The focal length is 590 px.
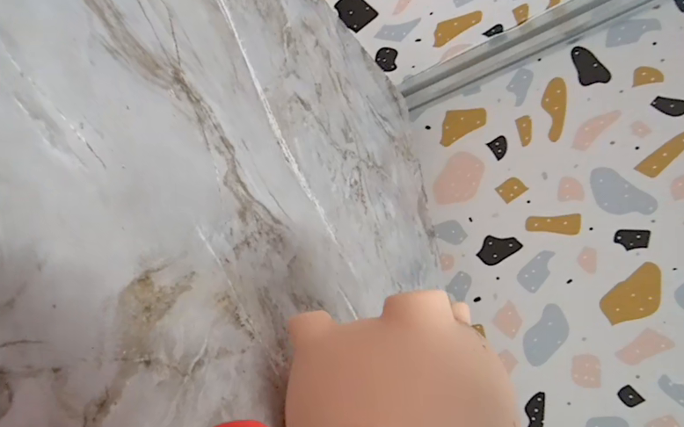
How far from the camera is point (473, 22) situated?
747 millimetres

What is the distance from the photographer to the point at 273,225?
357 millimetres

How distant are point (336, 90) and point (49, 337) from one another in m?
0.40

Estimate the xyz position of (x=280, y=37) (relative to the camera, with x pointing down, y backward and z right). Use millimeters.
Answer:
(-120, -456, -50)

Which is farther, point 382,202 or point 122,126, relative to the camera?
point 382,202

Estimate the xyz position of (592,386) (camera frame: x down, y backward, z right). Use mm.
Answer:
(165, -679, 234)

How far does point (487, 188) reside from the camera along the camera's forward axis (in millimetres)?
768

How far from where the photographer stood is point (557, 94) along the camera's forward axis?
77.3 cm

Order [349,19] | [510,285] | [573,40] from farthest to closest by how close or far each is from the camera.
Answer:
[573,40] → [510,285] → [349,19]

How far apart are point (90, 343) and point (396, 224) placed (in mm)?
428

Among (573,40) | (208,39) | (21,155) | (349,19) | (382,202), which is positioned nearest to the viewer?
(21,155)

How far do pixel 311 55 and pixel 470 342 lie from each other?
299 millimetres

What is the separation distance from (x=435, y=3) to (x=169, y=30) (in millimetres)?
442

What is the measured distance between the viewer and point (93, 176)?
220 mm

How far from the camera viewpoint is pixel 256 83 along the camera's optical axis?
0.39m

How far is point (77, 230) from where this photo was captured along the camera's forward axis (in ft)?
0.66

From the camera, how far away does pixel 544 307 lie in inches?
28.10

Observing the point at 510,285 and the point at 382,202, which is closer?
the point at 382,202

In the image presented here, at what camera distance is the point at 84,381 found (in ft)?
0.60

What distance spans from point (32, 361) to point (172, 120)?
0.15m

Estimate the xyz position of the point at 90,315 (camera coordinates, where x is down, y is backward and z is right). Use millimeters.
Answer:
(34, -196, -89)

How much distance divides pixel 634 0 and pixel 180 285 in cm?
65.1
